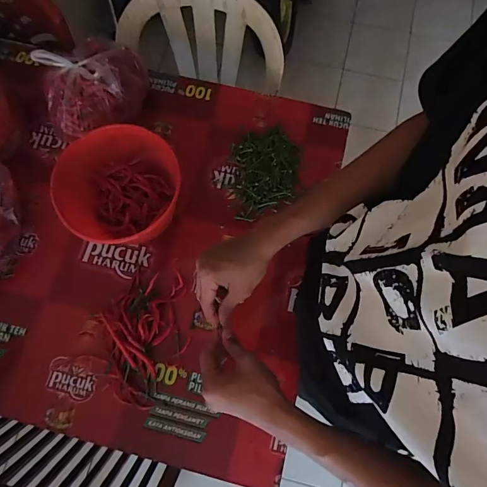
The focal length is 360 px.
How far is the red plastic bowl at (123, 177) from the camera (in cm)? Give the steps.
Edge pixels: (50, 184), (180, 184)
True size ≈ 26.5 cm
Size in pixels = 180 − 50 = 130 px
Depth = focal length × true size / size in pixels = 360 × 26.5 / 130 = 73.4 cm
